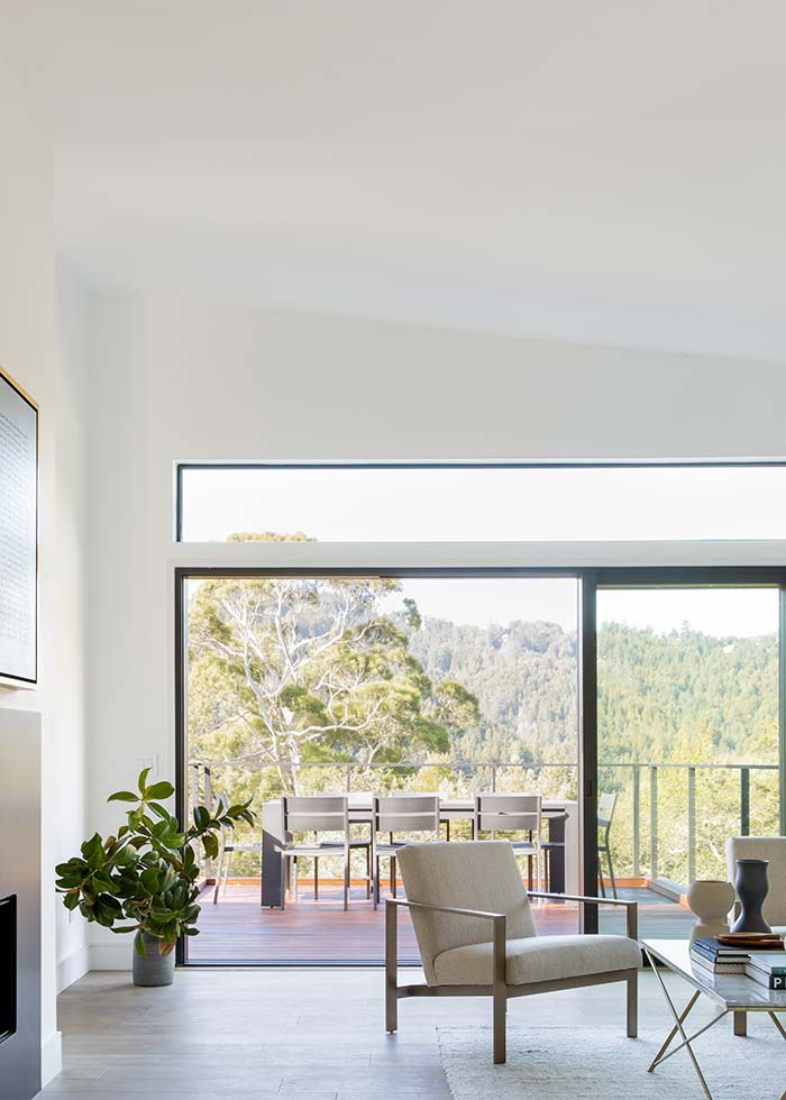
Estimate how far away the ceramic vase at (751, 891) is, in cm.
466.0
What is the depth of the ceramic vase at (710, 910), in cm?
475.8
